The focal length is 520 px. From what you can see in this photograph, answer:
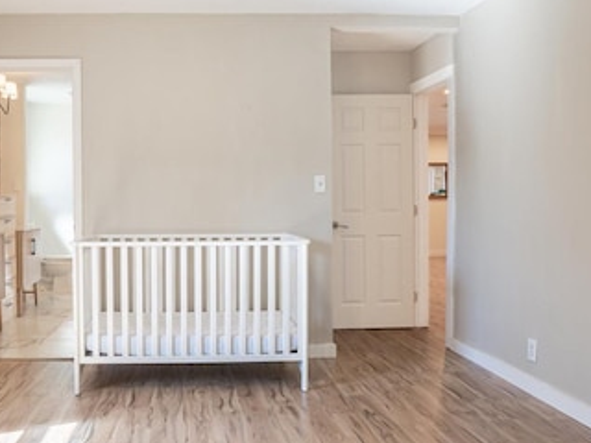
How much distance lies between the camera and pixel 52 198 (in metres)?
7.07

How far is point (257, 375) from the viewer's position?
3.30 m

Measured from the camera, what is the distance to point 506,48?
345 cm

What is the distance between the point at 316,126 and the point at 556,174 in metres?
1.48

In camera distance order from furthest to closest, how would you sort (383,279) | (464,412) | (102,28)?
1. (383,279)
2. (102,28)
3. (464,412)

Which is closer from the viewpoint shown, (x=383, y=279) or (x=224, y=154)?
(x=224, y=154)

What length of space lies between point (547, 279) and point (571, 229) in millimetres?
326

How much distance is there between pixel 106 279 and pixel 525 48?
294 centimetres

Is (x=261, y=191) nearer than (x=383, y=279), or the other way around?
(x=261, y=191)

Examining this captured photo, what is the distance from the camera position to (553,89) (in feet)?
10.0

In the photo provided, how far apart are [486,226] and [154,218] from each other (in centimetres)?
221

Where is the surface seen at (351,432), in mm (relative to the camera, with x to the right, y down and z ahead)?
(245, 994, 2522)

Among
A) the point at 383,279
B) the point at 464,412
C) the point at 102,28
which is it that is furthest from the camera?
the point at 383,279

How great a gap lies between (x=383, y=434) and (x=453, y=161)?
219cm

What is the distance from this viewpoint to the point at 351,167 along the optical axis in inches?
181

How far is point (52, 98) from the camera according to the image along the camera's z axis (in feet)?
21.8

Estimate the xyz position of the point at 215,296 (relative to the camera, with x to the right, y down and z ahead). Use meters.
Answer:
(-0.48, 0.44, 3.01)

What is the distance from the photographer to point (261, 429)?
8.18 feet

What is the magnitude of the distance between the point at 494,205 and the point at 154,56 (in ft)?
8.05

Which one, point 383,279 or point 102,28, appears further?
point 383,279

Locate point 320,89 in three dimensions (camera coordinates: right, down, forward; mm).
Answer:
(145, -923, 3767)

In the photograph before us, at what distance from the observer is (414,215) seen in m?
4.73

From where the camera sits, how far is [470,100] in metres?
3.86
